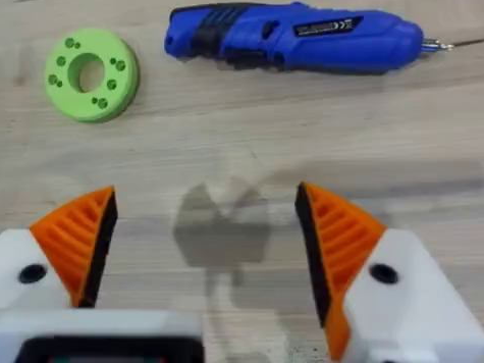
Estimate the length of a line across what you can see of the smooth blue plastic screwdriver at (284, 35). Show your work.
True size ≈ 22.7 cm
Edges: (167, 31), (439, 41)
Apparent size = √((439 − 167)² + (41 − 31)²) = 272 px
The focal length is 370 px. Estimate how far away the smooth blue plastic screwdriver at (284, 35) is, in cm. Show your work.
Depth = focal length × true size / apparent size = 370 × 22.7 / 272 = 30.9 cm
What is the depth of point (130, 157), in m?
0.360
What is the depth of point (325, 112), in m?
0.329
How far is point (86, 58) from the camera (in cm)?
36.4
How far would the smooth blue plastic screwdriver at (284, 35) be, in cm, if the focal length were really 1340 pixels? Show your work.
Depth = focal length × true size / apparent size = 1340 × 22.7 / 272 = 111.8 cm
